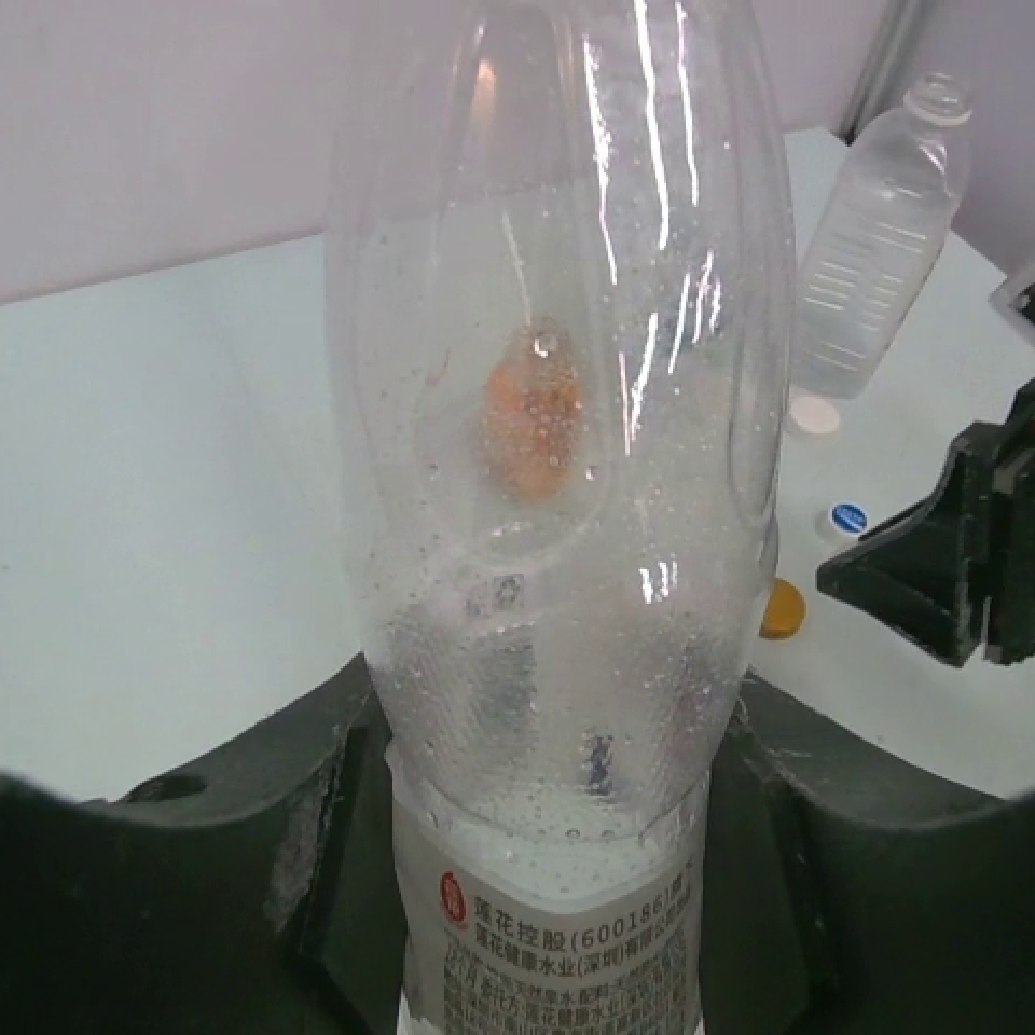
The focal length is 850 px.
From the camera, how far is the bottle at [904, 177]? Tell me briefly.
53.3 centimeters from the camera.
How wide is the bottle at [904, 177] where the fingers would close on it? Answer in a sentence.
That'd be about 8.1 centimeters.
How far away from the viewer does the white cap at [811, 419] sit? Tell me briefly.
Estimated at 62.9 centimeters.
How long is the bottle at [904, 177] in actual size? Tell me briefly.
22.8 centimeters end to end.
